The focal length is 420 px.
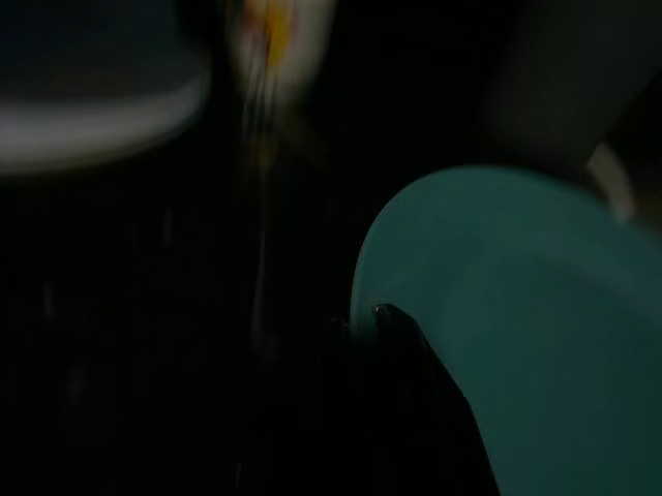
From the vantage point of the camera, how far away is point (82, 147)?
0.221 metres

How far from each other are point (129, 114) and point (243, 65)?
104 mm

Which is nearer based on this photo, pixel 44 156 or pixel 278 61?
pixel 44 156

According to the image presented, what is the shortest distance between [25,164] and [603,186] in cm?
44.8

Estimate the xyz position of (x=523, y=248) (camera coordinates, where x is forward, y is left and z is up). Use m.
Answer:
(0.169, -0.075, -0.002)

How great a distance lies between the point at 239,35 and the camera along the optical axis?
307mm

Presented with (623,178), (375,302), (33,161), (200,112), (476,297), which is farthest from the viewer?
(623,178)

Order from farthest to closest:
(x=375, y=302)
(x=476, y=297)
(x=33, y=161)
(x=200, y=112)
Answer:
(x=200, y=112) > (x=33, y=161) > (x=476, y=297) > (x=375, y=302)

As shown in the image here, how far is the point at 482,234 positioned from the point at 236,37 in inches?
9.74

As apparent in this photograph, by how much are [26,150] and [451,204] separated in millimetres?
207

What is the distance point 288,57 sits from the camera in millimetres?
310

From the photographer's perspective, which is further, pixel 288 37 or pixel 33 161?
pixel 288 37

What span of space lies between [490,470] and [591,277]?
139 millimetres

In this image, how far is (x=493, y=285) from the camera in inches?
6.00

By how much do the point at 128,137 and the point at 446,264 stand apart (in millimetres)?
192

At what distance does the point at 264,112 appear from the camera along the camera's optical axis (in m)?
0.292

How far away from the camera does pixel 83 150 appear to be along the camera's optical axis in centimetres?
22.1

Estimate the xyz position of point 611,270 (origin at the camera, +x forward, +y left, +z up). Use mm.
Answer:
(176, -116, -11)

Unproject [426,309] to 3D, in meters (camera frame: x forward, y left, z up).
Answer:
(0.134, -0.029, -0.021)

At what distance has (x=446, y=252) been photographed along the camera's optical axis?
14.5cm

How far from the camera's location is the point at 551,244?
174 millimetres

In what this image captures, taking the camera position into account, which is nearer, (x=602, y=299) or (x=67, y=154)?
(x=602, y=299)

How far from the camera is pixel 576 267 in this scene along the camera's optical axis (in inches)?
6.85
